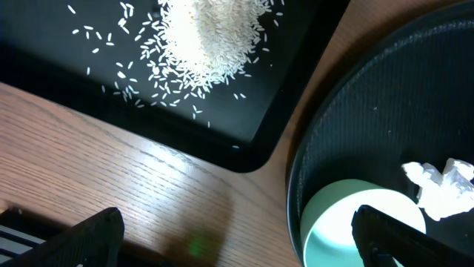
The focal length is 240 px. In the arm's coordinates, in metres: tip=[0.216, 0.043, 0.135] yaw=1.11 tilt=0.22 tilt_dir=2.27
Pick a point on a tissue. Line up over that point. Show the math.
Tissue: pixel (445, 196)
Spot straight below the gripper: (224, 130)
Gap right in the image ≈ 0.231 m
Gap up in the image ≈ -0.070 m
Image right, in the arm's axes = (cos(yaw), sin(yaw)) = (cos(1.11), sin(1.11)) = (0.445, 0.896)
Image up, in the arm's axes = (-sin(yaw), cos(yaw)) = (-0.896, 0.445)
Move = gap right × image right + gap up × image up = 0.231 × (0.445, 0.896) + (-0.070) × (-0.896, 0.445) = (0.166, 0.176) m
Target = tip + move = (0.216, 0.043) + (0.166, 0.176) = (0.382, 0.219) m
Distance to move = √(0.166² + 0.176²) = 0.242 m
Lined up before the move (within 0.02 m)? 0.242 ≥ 0.02, so no
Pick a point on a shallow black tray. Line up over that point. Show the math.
Shallow black tray: pixel (47, 56)
Spot straight below the gripper: (224, 130)
Gap right in the image ≈ -0.153 m
Gap up in the image ≈ 0.068 m
Image right, in the arm's axes = (cos(yaw), sin(yaw)) = (cos(1.11), sin(1.11)) = (0.445, 0.896)
Image up, in the arm's axes = (-sin(yaw), cos(yaw)) = (-0.896, 0.445)
Move = gap right × image right + gap up × image up = -0.153 × (0.445, 0.896) + 0.068 × (-0.896, 0.445) = (-0.129, -0.107) m
Target = tip + move = (0.216, 0.043) + (-0.129, -0.107) = (0.087, -0.064) m
Distance to move = √((-0.129)² + (-0.107)²) = 0.168 m
Lined up before the move (within 0.02 m)? 0.168 ≥ 0.02, so no
